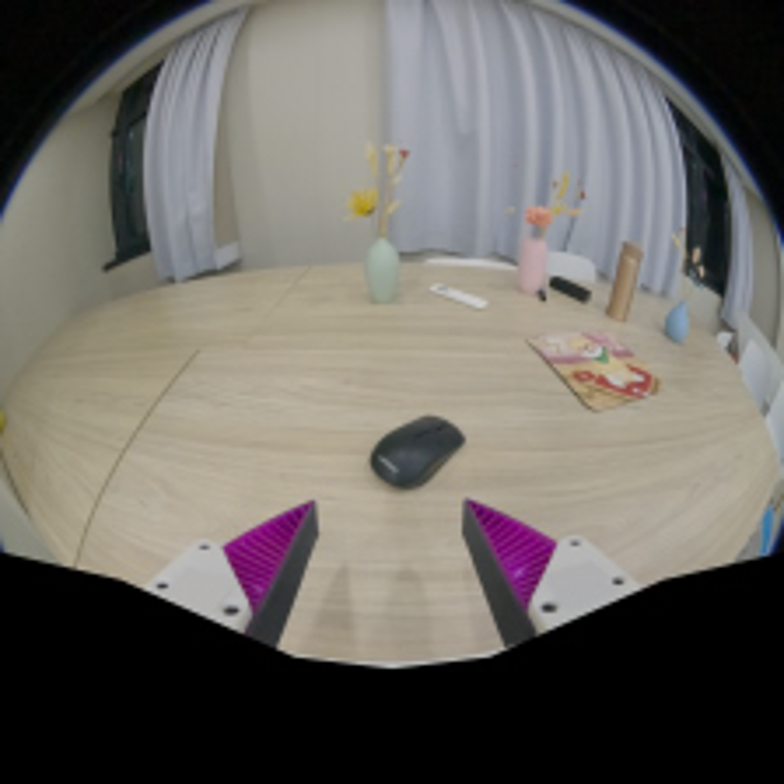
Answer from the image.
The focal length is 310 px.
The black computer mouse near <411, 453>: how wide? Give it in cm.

About 5.5 cm, judging by the image.

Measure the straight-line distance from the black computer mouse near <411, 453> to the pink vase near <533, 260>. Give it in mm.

~605 mm

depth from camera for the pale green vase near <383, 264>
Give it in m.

I'd estimate 0.556 m.

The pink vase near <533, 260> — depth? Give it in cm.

Roughly 63.6 cm from the viewpoint.

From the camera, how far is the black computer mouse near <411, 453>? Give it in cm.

Maybe 28.6 cm.

